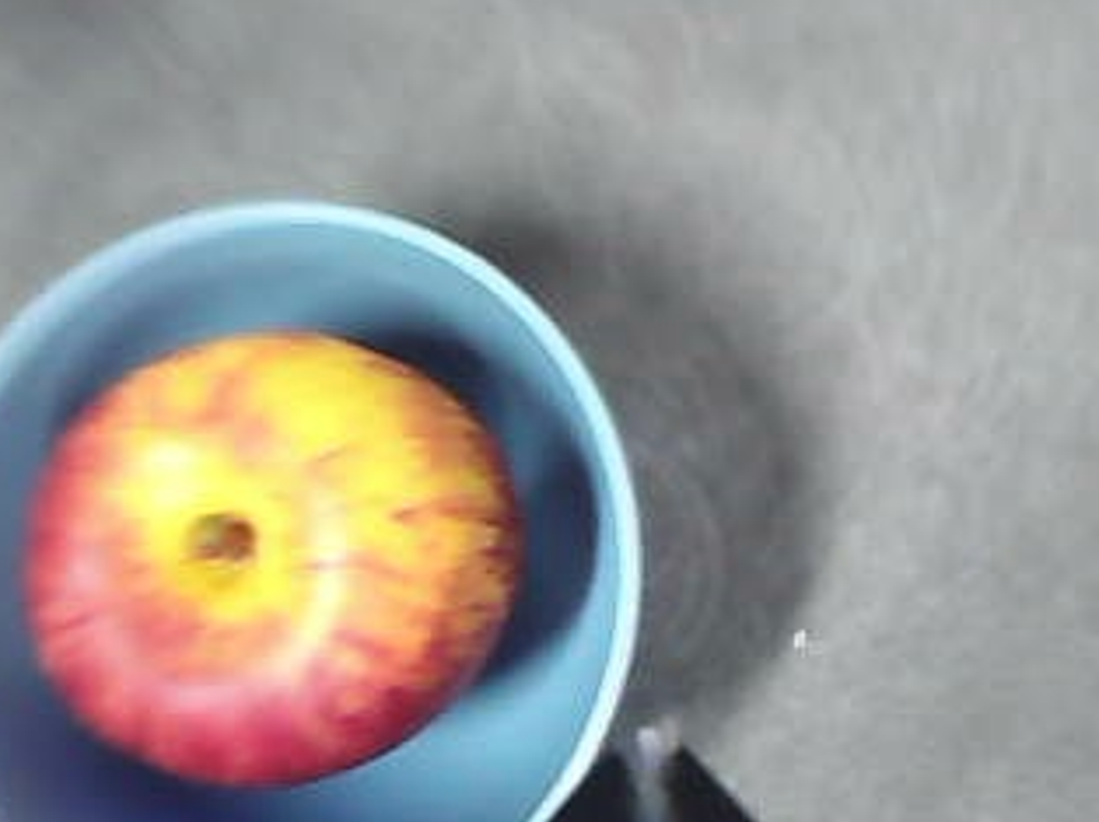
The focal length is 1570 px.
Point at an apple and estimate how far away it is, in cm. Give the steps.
Pixel: (271, 522)
Endpoints: (26, 559), (519, 559)
Apparent span = 519 - 26 = 493 px
Actual span: about 7.6 cm
Distance from the camera = focal length * actual span / apparent span = 1570 * 7.6 / 493 = 24.2 cm
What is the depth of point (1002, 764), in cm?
27.3
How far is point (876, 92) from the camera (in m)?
0.293
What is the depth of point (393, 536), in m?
0.233
